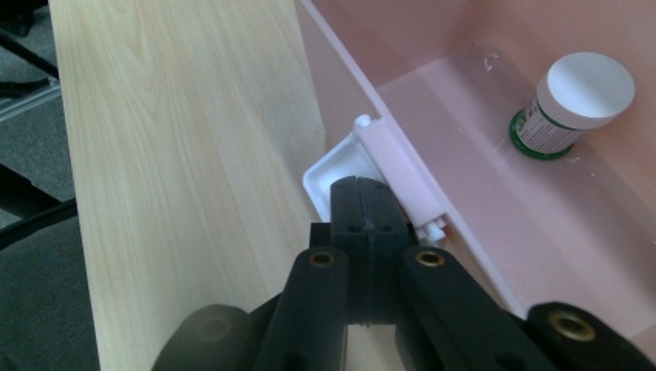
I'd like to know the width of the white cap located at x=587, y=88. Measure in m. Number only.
0.042
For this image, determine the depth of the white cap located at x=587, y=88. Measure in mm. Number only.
167
